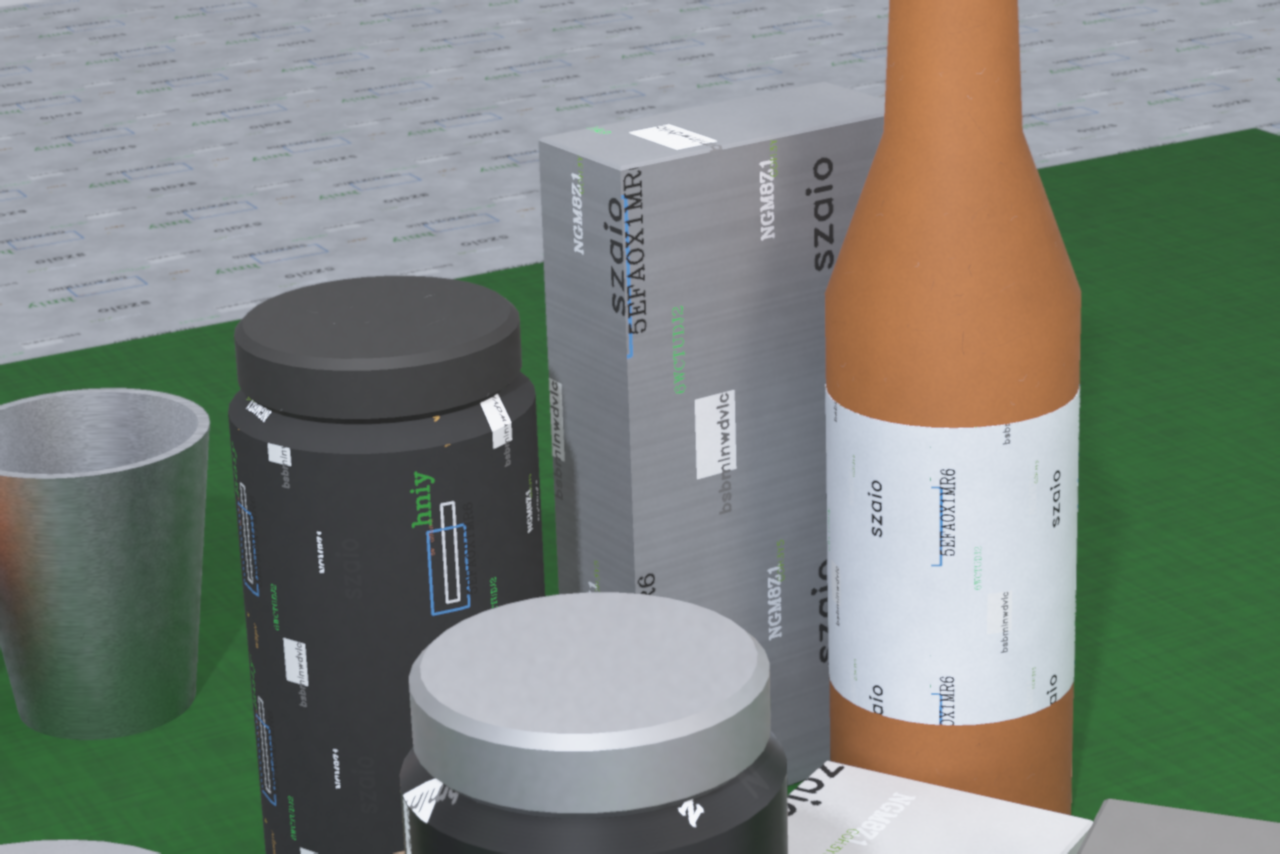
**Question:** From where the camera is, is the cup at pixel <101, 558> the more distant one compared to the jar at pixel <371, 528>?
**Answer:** yes

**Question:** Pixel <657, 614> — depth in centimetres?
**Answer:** 52

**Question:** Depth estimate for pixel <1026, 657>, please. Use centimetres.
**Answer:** 71

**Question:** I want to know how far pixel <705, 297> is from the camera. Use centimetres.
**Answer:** 71

